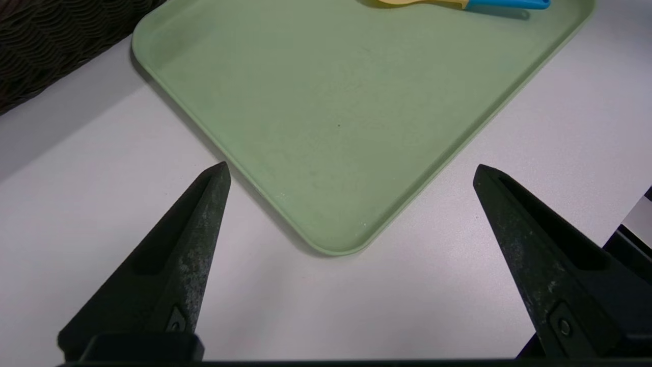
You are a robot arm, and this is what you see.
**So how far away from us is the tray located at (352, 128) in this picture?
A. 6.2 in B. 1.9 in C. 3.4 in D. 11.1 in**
D

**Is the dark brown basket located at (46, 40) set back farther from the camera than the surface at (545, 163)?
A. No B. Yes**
A

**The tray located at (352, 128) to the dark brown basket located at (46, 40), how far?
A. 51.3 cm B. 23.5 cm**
B

